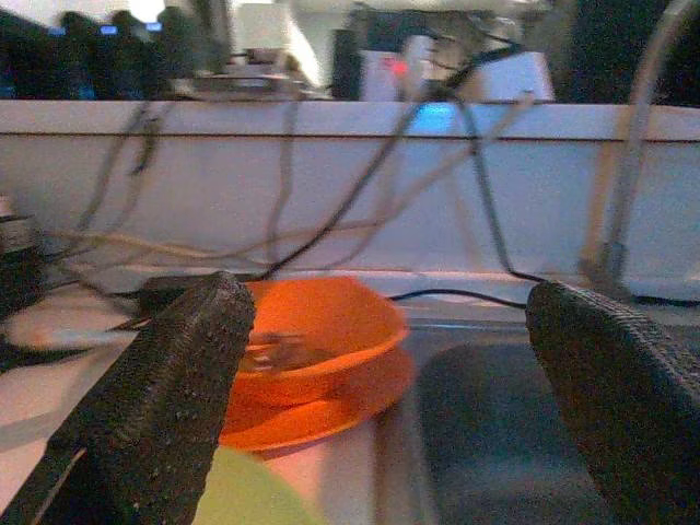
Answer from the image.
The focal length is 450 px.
How far off is the orange bowl at (312,335) from whoever took this picture in mm? Reply in plain English.
Answer: About 406 millimetres.
depth from camera for the orange plate at (328,405)
Measure in mm. Reply in plain English.
Answer: That's 331 millimetres.
Determine whether pixel (599,487) or pixel (634,123) is closer to the camera. Reply in plain English.
Answer: Pixel (599,487) is the nearer one.
